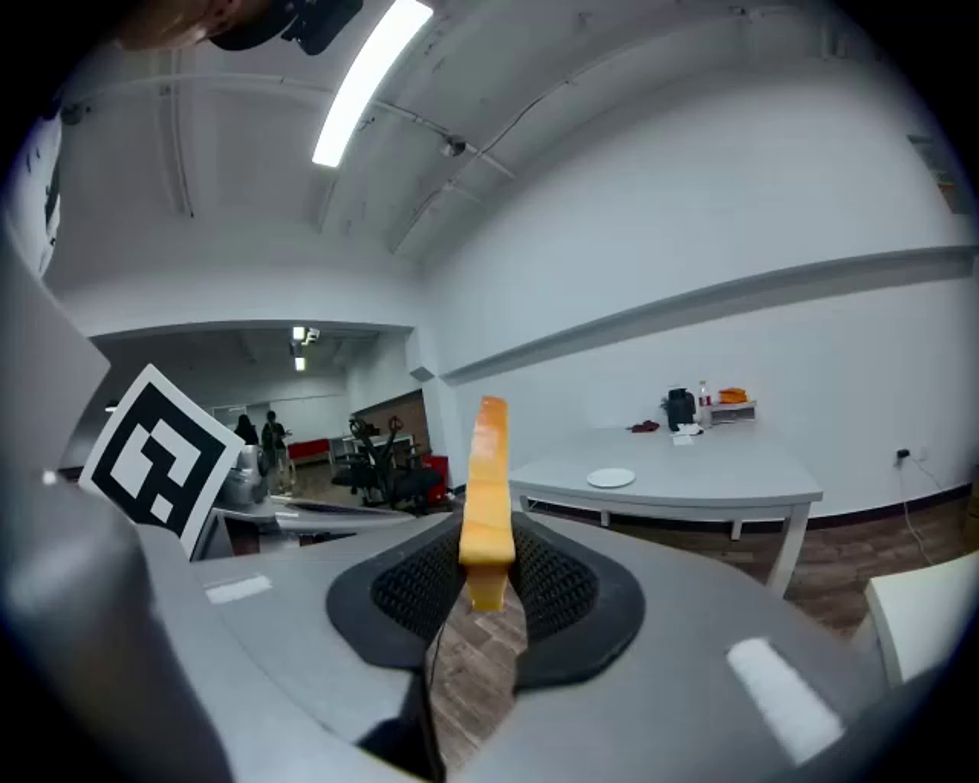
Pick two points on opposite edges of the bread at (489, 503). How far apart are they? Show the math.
Physical size ≈ 2.2 cm
Edge pixels: (464, 503), (510, 503)
Apparent size = 510 - 464 = 46 px
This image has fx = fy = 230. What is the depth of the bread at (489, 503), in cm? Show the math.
Distance = focal length × physical size / apparent size = 230 × 2.2 / 46 = 11.0 cm
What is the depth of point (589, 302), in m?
1.338
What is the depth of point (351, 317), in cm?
200.7
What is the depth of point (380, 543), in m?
0.070
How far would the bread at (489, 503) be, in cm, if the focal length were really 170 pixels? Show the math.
Distance = focal length × physical size / apparent size = 170 × 2.2 / 46 = 8.1 cm
